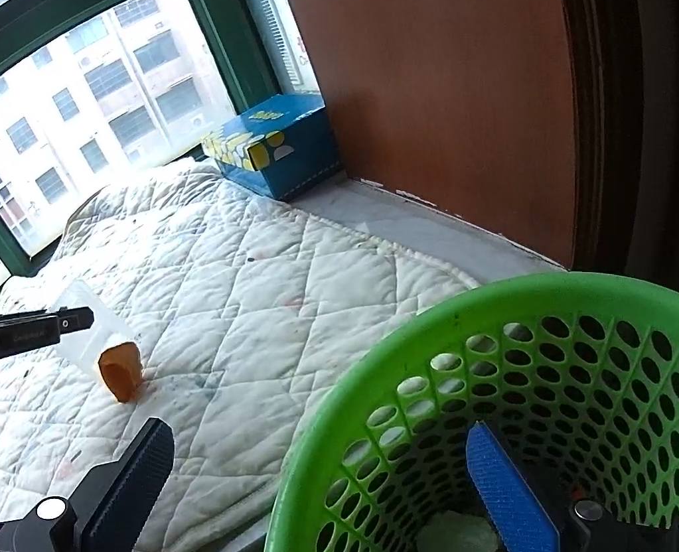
Operator: distance from camera to pixel (458, 366)?
Robot: I'd say 222 mm.
Operator: how far away is pixel (226, 366) from the camera in this shot
Robot: Estimated at 304 mm.
Operator: How much distance lies between pixel (247, 302) and pixel (226, 366), point to point?
Robot: The distance is about 73 mm.
Operator: what is distance of pixel (247, 302) to the camera
Robot: Pixel (247, 302) sits about 361 mm away.
Operator: What depth would a depth sensor at the camera report for pixel (368, 212)?
Robot: The depth is 426 mm.
Operator: How big is the depth gap between pixel (399, 475) and pixel (612, 296)?
Robot: Pixel (399, 475) sits 40 mm further back.
Operator: how about pixel (413, 229), is it farther than 200 mm from the camera
(Y/N)
Robot: Y
Operator: Pixel (458, 366) and pixel (612, 296): distance?
Robot: Looks like 99 mm.
